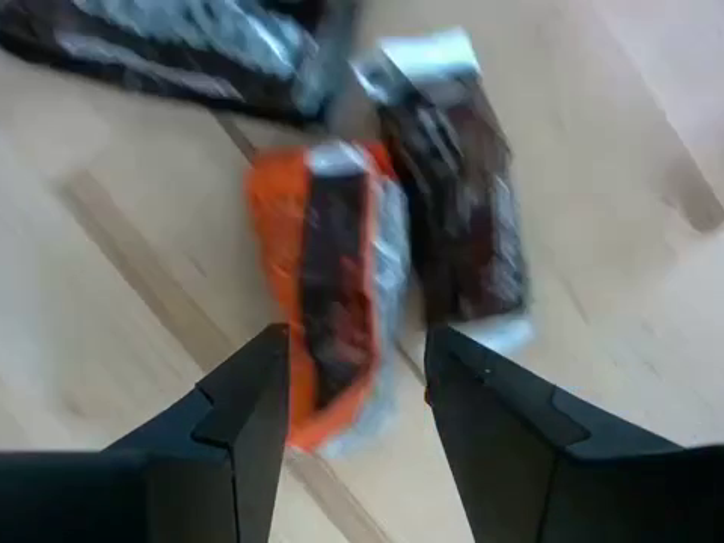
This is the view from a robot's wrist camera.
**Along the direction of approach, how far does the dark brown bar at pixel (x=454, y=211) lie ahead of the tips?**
1.3 centimetres

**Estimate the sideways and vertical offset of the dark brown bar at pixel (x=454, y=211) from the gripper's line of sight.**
right: 1.9 centimetres, up: 2.9 centimetres

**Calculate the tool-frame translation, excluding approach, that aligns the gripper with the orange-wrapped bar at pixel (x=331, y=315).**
left: 0.9 centimetres, up: 0.9 centimetres

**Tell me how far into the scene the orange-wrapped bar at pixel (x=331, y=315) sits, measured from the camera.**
10.7 centimetres

